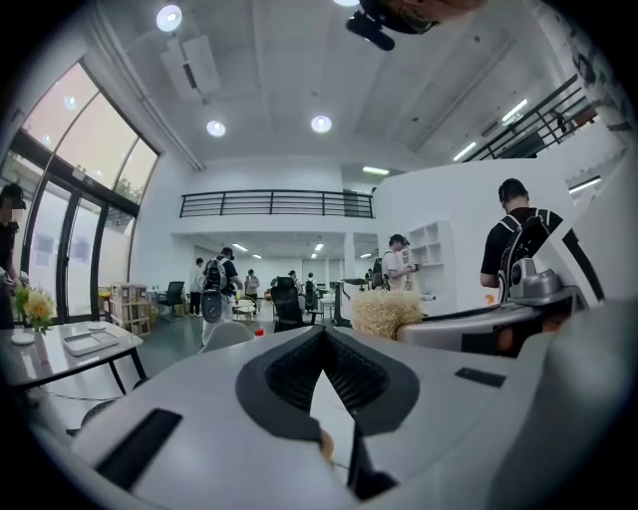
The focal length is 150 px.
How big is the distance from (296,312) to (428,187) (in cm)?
310.0

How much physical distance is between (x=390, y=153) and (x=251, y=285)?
6.806 metres

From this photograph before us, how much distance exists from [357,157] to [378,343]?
5.664 metres

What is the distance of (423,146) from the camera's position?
443.5cm

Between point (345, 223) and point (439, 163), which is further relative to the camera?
point (439, 163)

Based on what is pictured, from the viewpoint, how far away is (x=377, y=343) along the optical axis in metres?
0.073

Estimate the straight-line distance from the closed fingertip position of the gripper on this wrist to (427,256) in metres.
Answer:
2.701

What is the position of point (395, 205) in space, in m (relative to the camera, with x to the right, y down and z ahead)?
(1.749, -1.122, 3.263)

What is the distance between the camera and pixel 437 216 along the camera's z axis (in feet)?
7.008

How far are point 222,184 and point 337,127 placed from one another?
4.019 metres

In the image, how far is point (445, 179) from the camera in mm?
1917

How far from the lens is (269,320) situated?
3.754m

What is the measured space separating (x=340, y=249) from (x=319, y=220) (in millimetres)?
1646

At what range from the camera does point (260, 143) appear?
3960mm

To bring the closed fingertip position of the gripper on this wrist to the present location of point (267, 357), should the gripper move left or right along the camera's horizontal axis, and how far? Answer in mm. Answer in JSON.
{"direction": "left", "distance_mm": 35}

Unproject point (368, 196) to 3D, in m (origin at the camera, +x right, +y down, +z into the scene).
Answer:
(1.529, -1.838, 4.608)

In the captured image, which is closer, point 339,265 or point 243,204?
point 243,204

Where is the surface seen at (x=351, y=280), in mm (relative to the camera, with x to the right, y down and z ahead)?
(626, 576, 3066)

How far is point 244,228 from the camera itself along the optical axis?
3.776 m

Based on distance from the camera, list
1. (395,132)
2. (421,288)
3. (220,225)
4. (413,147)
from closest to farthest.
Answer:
(421,288), (220,225), (395,132), (413,147)

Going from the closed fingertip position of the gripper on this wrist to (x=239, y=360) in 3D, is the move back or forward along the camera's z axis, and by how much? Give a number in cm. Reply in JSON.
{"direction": "back", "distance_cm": 5.3}

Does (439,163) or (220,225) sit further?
(439,163)

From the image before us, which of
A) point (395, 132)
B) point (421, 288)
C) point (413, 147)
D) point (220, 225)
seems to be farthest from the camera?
point (413, 147)

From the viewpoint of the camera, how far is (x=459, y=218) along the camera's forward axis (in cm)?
175.7

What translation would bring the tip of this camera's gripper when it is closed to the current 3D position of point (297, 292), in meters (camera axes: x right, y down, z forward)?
(-0.379, 0.562, 2.163)

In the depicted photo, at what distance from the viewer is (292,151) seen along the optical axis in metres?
4.270

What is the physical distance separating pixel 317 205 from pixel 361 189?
1.988m
